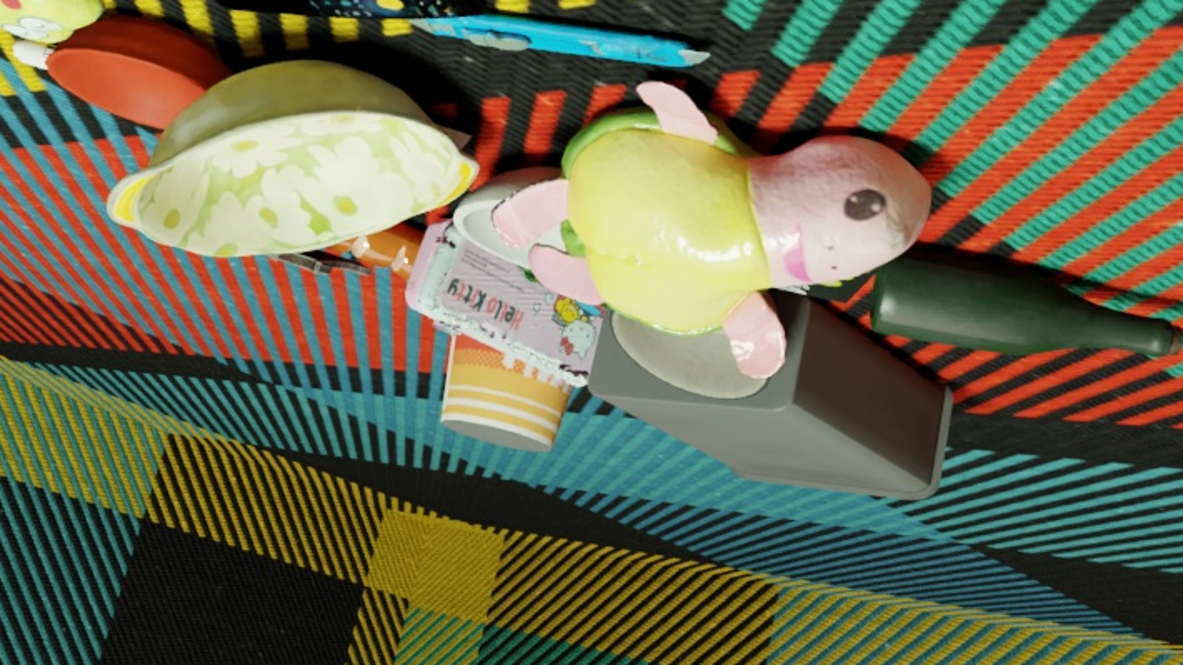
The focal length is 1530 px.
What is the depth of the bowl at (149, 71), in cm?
92.4
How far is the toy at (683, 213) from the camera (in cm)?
83.2
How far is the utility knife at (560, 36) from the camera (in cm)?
75.5
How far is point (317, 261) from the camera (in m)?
1.186
